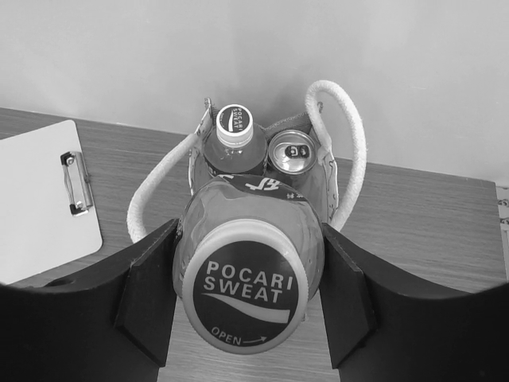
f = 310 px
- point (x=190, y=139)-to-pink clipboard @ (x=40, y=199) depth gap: 15.6 cm
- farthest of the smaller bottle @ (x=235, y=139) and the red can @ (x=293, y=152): The red can
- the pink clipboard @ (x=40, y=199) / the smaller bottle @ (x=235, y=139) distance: 34.2 cm
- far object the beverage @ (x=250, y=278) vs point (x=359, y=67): Point (x=359, y=67)
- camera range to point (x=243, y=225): 9.4 cm
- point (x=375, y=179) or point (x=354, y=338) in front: Point (x=354, y=338)
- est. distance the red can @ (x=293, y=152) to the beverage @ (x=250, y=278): 24.6 cm
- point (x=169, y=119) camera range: 44.5 cm
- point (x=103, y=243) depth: 41.7 cm
